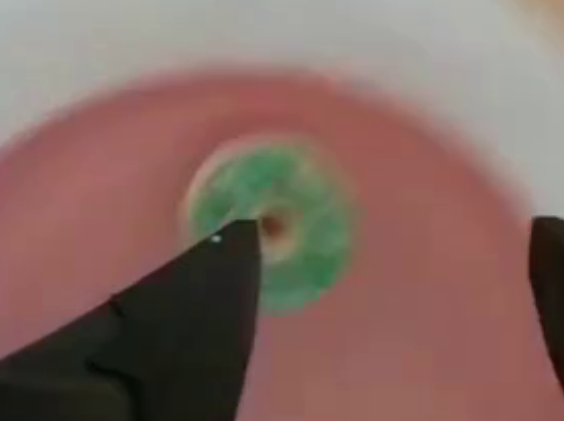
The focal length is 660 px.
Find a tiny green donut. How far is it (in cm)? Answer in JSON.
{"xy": [265, 182], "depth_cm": 18.6}
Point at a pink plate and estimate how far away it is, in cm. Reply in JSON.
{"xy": [402, 405], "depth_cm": 20.2}
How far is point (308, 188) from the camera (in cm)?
18.9
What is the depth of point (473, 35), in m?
0.219
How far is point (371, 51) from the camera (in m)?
0.213
